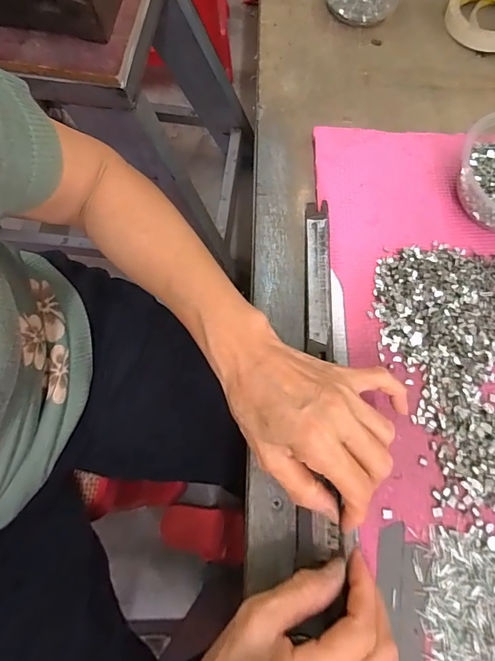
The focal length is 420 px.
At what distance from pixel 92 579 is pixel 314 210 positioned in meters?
0.454

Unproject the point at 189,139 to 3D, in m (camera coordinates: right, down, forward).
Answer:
(-0.166, -0.569, 1.128)

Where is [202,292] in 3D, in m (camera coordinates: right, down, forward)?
(-0.031, -0.036, 0.318)

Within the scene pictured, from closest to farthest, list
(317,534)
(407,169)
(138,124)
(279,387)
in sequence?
(279,387) < (317,534) < (407,169) < (138,124)

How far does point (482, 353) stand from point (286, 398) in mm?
179

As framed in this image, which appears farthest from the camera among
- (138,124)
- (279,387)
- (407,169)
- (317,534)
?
(138,124)

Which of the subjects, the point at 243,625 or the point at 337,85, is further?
the point at 337,85

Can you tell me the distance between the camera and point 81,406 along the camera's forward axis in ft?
1.555

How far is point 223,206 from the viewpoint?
0.970m

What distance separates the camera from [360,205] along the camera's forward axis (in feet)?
1.214

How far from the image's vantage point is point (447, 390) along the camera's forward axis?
34.6cm

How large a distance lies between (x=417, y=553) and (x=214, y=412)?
0.262 meters

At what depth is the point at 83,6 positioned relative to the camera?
397 mm

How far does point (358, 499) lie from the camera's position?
11.25 inches

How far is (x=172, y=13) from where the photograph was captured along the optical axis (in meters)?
0.606

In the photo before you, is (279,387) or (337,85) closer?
(279,387)

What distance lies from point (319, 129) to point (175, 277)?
0.689 ft

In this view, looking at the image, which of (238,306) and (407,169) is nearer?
(238,306)

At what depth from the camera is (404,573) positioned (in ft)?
1.109

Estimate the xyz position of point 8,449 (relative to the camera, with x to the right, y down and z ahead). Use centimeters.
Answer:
(-18.7, 8.1, 38.9)

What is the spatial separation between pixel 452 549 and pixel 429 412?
88mm

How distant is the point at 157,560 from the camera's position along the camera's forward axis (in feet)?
3.355

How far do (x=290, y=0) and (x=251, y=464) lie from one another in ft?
1.637
